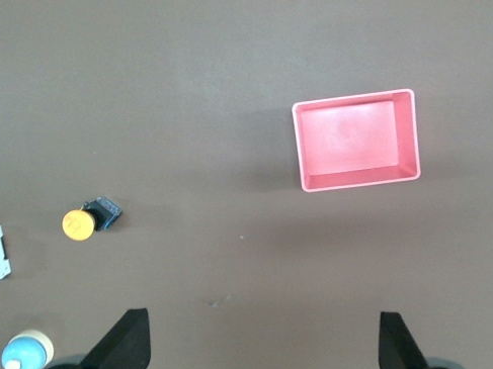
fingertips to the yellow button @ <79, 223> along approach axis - 32 cm
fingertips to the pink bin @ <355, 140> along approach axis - 38 cm
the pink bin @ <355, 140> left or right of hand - right
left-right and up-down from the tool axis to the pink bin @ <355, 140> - 10 cm to the right, 7 cm up
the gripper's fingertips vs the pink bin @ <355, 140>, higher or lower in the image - lower
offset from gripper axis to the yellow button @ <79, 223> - 25 cm to the left, 3 cm down
